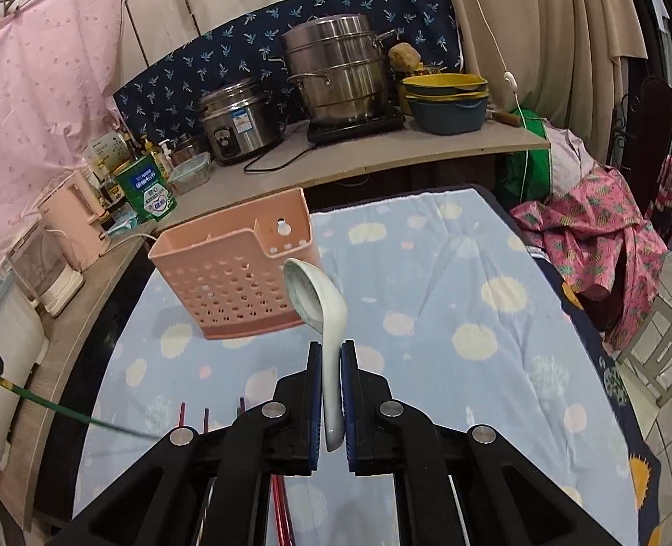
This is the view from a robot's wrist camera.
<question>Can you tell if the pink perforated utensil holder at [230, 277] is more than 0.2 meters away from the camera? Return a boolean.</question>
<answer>True</answer>
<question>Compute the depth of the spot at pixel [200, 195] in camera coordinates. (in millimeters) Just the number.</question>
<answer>768</answer>
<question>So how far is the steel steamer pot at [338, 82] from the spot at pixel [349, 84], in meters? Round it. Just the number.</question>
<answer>0.03</answer>
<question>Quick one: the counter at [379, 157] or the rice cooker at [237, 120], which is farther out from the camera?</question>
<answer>rice cooker</answer>
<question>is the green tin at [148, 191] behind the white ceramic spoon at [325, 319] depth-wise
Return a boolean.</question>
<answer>True</answer>
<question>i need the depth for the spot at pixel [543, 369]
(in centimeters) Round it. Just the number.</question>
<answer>23</answer>
